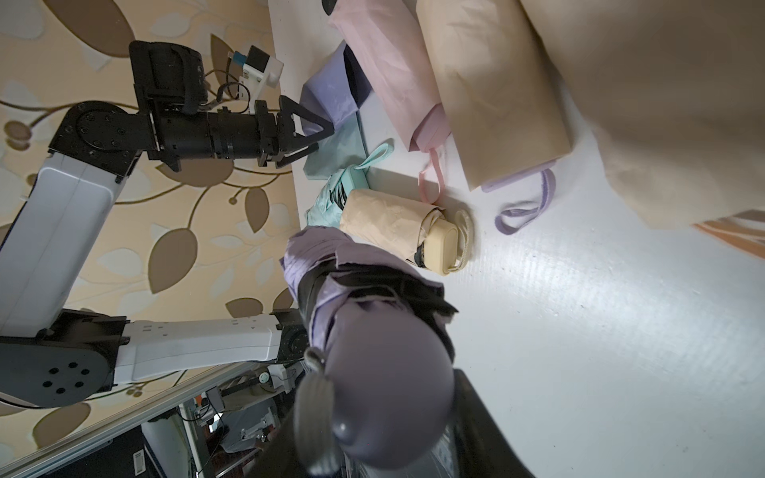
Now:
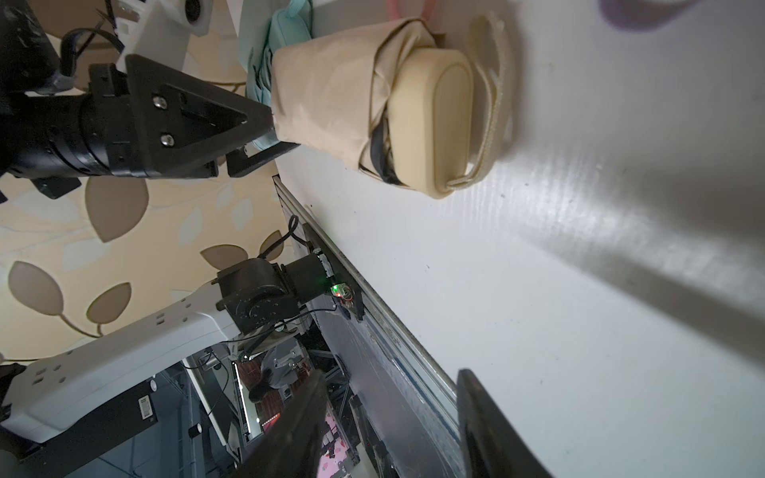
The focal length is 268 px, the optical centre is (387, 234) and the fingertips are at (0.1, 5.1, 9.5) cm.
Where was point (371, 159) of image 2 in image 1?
[414, 258]
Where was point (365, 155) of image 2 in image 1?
[412, 256]
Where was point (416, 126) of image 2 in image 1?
[437, 252]
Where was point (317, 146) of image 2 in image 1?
[383, 246]
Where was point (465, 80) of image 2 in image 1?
[455, 235]
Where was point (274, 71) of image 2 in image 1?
[349, 199]
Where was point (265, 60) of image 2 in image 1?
[337, 189]
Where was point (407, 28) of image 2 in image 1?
[434, 212]
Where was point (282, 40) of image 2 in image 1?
[353, 184]
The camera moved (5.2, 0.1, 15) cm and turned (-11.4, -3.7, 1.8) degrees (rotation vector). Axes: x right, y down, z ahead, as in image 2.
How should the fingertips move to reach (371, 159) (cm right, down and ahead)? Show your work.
Same point in image 1: (414, 258)
Lens distortion: small
Without the rotation = (414, 258) rotated by (11.4, 3.7, -1.8) degrees = (432, 203)
Shift in x = 432 - 371 = 61 px
Pixels from centre = 432 - 387 = 45 px
Depth = (focal length * move right - pixels from centre * move ahead) / shift = (268 * 5.2 - 45 * 15) / 61 = (1393.6 - 675) / 61 = 718.6 / 61 = 11.8 cm
Right of the camera ~ -0.7 cm
Down from the camera ~ -3.1 cm
Offset = (right, down, depth) - fingertips = (-0.7, -3.1, 11.8) - (0.1, 5.1, 9.5) = (-0.8, -8.2, 2.3) cm
Between the fingers? no
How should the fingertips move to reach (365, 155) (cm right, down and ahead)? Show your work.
Same point in image 1: (412, 256)
Lens distortion: small
Without the rotation = (412, 256) rotated by (11.4, 3.7, -1.8) degrees = (430, 201)
Shift in x = 430 - 365 = 65 px
Pixels from centre = 430 - 387 = 43 px
Depth = (focal length * move right - pixels from centre * move ahead) / shift = (268 * 5.2 - 43 * 15) / 65 = (1393.6 - 645) / 65 = 748.6 / 65 = 11.5 cm
Right of the camera ~ -0.9 cm
Down from the camera ~ -3.2 cm
Offset = (right, down, depth) - fingertips = (-0.9, -3.2, 11.5) - (0.1, 5.1, 9.5) = (-1.0, -8.3, 2.0) cm
Between the fingers? no
